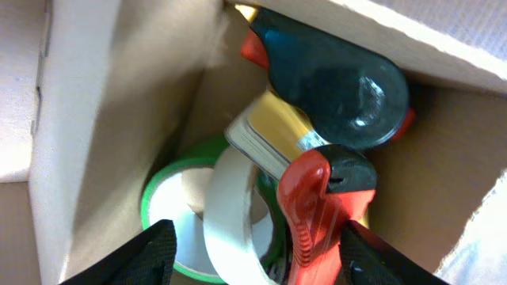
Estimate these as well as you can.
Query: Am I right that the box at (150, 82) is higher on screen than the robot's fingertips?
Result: yes
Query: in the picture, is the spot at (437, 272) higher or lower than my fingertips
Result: lower
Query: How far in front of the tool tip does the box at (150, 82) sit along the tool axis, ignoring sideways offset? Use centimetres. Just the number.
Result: 4.7
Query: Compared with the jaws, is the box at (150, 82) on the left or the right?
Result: left
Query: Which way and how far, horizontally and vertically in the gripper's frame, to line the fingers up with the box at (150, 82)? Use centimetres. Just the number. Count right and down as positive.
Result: [-4.7, -4.5]
